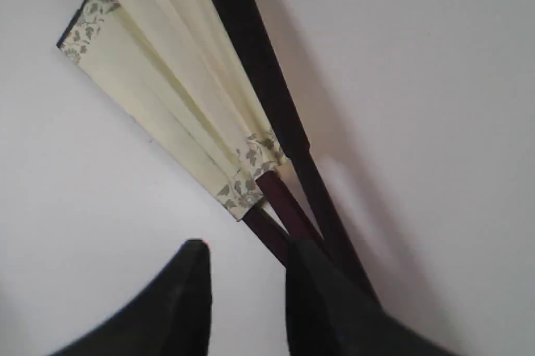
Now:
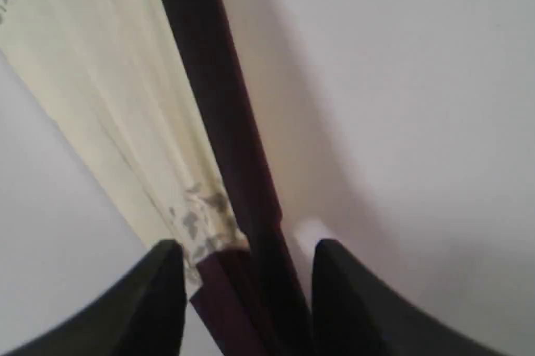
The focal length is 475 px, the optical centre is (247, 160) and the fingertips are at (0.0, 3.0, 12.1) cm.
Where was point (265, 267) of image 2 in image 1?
[305, 179]
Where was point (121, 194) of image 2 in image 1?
[189, 157]
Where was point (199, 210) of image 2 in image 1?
[256, 148]
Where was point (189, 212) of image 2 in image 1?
[250, 149]
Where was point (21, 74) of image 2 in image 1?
[103, 86]
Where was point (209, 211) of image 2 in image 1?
[262, 148]
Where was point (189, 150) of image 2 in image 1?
[248, 112]
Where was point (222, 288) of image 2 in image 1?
[275, 193]
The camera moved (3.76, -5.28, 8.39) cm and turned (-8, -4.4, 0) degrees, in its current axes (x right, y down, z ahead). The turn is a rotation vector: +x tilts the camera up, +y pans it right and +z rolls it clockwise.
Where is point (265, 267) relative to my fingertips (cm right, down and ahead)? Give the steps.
In image 1: (305, 179)
Lens distortion: small
Without the rotation = (305, 179) rotated by (8, 4.4, 0) degrees = (343, 112)
Disparity in y = 112 − 267 = -155 px
Pixels from centre = 112 − 160 = -48 px
Depth = (focal length × move down − pixels from centre × move ahead) ÷ disparity = (475 × (-5.28) − (-48) × 8.39) ÷ (-155) = (-2508 − (-402.72)) ÷ (-155) = -2105.28 ÷ (-155) = 13.6 cm
Right of the camera = (x − centre x) × depth ÷ focal length = (265 − 247) × 13.6 ÷ 475 = 0.5 cm
Down from the camera = (y − centre y) × depth ÷ focal length = (267 − 160) × 13.6 ÷ 475 = 3.1 cm
From the fingertips = (right, down, depth) − fingertips = (0.5, 3.1, 13.6) − (0.0, 3.0, 12.1) = (0.5, 0.1, 1.5) cm
Would the fingertips close on that exact spot? maybe
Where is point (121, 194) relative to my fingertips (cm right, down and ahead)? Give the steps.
In image 1: (189, 157)
Lens distortion: small
Without the rotation = (189, 157) rotated by (8, 4.4, 0) degrees = (225, 90)
Disparity in x = 225 − 121 = 104 px
Pixels from centre = 225 − 247 = -22 px
Depth = (focal length × move right − pixels from centre × move ahead) ÷ disparity = (475 × 3.76 − (-22) × 8.39) ÷ 104 = (1786 − (-184.58)) ÷ 104 = 1970.58 ÷ 104 = 18.9 cm
Right of the camera = (x − centre x) × depth ÷ focal length = (121 − 247) × 18.9 ÷ 475 = -5.0 cm
Down from the camera = (y − centre y) × depth ÷ focal length = (194 − 160) × 18.9 ÷ 475 = 1.4 cm
From the fingertips = (right, down, depth) − fingertips = (-5.0, 1.4, 18.9) − (0.0, 3.0, 12.1) = (-5.0, -1.6, 6.8) cm
Would the fingertips close on that exact spot? no
